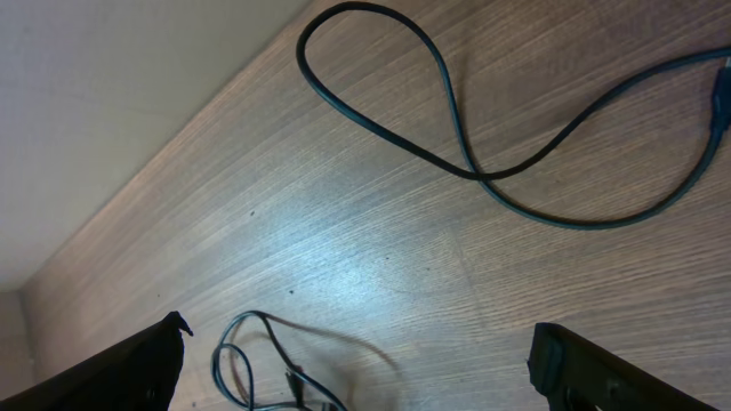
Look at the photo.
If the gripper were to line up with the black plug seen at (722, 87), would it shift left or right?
right
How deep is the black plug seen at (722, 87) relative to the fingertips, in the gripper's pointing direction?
0.176 m
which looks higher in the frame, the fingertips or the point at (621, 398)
the fingertips
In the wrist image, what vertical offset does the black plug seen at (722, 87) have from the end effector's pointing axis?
up by 0.042 m
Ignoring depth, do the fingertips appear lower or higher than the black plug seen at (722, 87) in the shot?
lower
